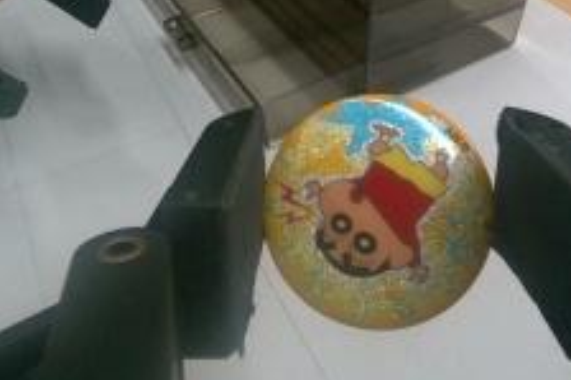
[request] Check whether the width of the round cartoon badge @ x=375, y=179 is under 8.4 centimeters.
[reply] yes
